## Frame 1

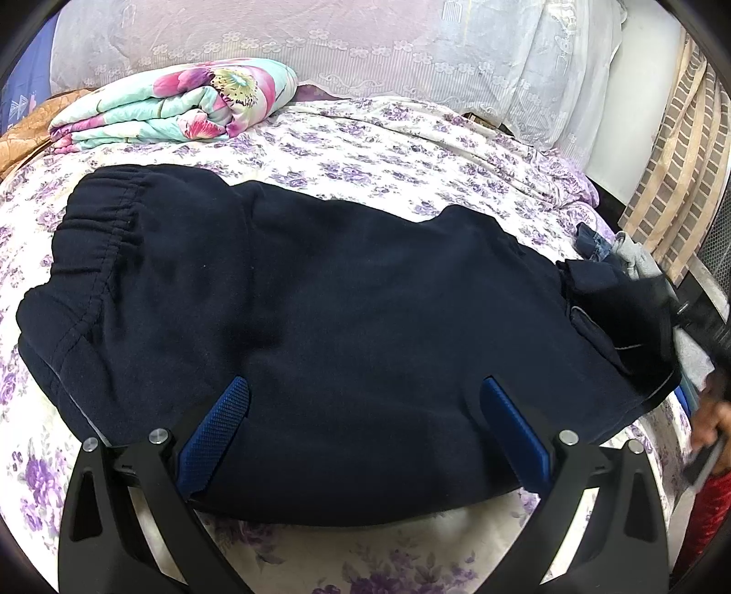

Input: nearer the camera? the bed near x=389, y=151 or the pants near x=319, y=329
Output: The pants
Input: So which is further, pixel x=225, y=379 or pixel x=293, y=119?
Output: Pixel x=293, y=119
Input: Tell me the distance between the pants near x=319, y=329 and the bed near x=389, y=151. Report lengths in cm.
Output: 48.4 cm
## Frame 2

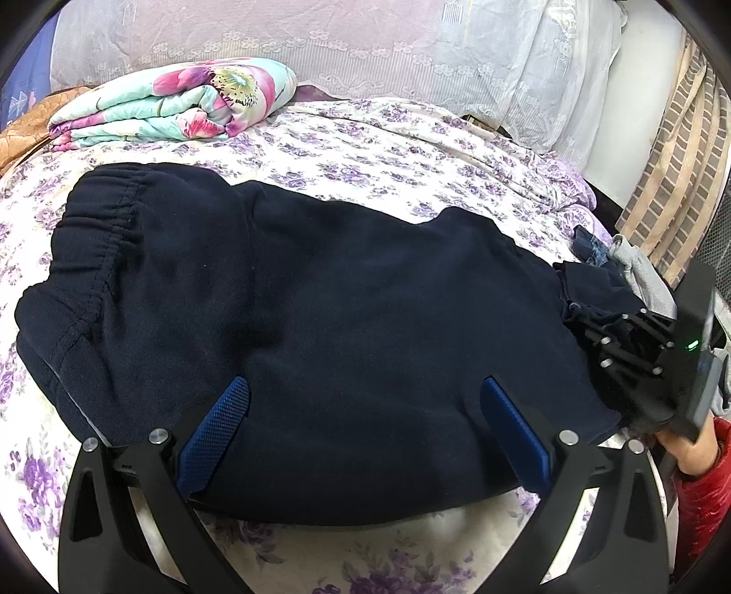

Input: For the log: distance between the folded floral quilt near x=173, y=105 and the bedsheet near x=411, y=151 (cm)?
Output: 47.0 cm
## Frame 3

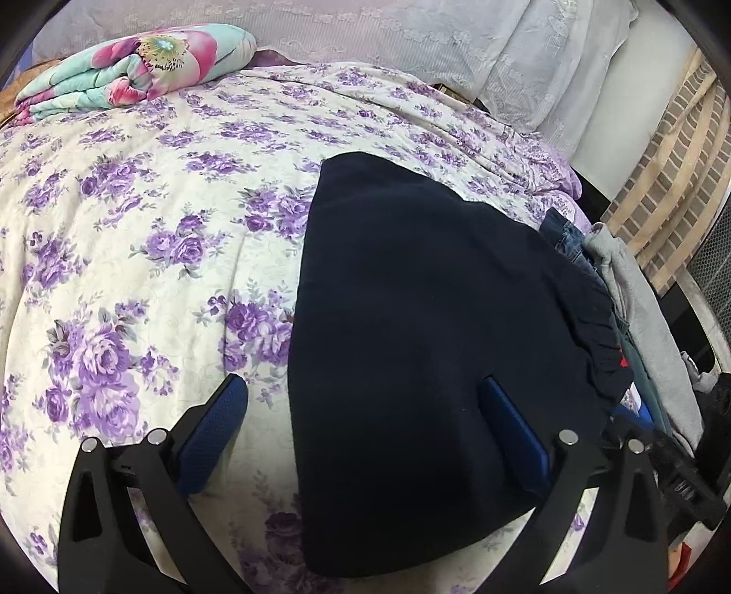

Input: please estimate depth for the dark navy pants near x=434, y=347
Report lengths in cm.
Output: 10.9 cm
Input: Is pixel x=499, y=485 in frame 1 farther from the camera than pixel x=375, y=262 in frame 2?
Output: No
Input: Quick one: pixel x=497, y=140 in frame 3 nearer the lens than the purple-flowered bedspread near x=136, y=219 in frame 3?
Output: No
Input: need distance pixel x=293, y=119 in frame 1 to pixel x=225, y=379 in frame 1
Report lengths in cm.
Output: 56.3 cm
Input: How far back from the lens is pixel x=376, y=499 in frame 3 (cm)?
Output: 7.6 cm
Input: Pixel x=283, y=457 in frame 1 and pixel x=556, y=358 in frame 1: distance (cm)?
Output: 17.8 cm
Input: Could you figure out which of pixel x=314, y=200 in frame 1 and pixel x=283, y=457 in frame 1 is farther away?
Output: Pixel x=314, y=200 in frame 1
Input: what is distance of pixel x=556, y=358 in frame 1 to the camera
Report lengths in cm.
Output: 15.9 cm
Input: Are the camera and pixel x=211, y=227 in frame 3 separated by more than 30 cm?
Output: No
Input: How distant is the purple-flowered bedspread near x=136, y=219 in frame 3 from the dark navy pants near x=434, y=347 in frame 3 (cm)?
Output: 18.8 cm
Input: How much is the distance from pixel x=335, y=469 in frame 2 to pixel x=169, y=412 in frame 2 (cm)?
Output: 6.6 cm
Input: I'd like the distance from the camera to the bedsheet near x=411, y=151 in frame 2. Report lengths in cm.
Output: 54.2 cm
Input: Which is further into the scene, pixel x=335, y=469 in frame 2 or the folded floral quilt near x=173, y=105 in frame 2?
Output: The folded floral quilt near x=173, y=105 in frame 2
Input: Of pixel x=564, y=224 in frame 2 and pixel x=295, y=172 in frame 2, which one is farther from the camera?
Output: Pixel x=564, y=224 in frame 2
